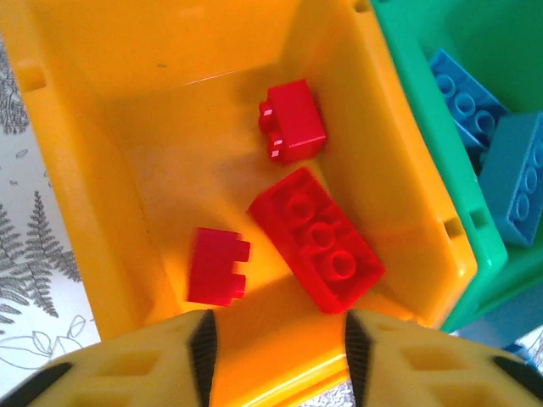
Which is nearer to us in this shot, the surface at (134, 33) or the surface at (528, 345)?
surface at (134, 33)
What's the z-distance of the surface at (400, 133) from the camera (cm)? Just the number.
11.8
Could you estimate how far the surface at (121, 183) is from the camera (cm)? Just the number.
14.0
Determine whether the surface at (315, 182) or the surface at (68, 131) is closer to the camera.
surface at (68, 131)
At what distance from the camera does the surface at (293, 153) appear (cm)? Just the number.
16.8
What's the distance between the surface at (400, 133) and the surface at (293, 153) (cm)? Just the number.
6.2
